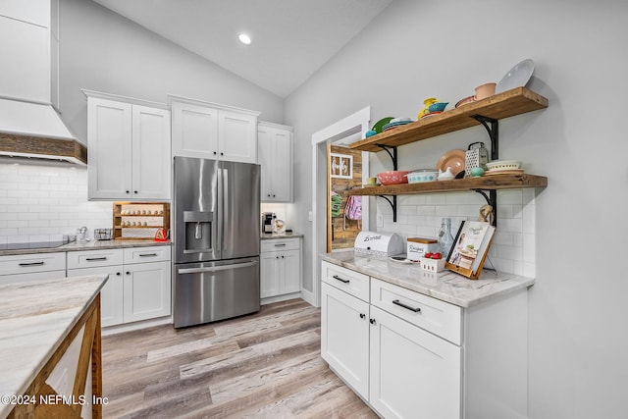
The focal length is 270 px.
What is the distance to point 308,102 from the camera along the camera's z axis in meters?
3.49

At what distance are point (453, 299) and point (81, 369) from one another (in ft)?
4.96

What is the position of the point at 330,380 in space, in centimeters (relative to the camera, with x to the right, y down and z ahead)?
(12, 123, 193)

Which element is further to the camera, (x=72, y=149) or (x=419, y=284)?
(x=72, y=149)

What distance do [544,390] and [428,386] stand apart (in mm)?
612

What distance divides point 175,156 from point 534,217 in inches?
117

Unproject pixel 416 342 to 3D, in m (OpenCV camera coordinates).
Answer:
(0.49, 0.64, 1.29)

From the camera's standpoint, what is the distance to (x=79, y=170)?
2969mm

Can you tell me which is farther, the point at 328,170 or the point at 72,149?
the point at 328,170

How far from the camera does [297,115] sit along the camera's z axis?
3748 millimetres

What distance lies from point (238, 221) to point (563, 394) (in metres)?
2.76

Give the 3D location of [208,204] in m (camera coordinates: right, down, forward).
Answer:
(-1.11, -0.05, 2.82)

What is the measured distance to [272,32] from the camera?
109 inches

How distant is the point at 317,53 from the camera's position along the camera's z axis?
298 cm

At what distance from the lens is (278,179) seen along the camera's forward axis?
3660 mm

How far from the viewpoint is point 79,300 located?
3.35 feet

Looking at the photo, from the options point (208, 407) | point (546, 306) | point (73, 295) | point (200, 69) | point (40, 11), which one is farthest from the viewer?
point (200, 69)

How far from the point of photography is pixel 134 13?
3.07m

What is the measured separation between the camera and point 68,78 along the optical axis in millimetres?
2939

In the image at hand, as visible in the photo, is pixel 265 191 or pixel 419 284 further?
pixel 265 191

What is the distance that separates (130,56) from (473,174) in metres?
3.96

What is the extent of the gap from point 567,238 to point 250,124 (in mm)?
3083

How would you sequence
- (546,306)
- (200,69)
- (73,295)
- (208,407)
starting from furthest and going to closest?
(200,69) > (208,407) > (546,306) > (73,295)
